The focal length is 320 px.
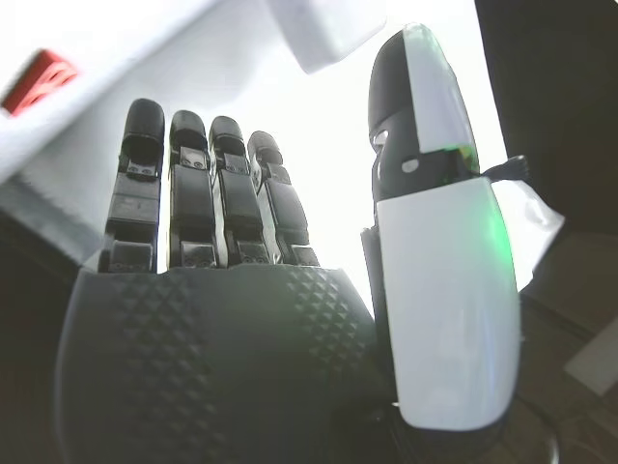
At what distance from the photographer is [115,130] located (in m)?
0.377

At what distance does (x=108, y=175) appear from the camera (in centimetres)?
39.1

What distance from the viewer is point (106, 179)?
39.2 centimetres
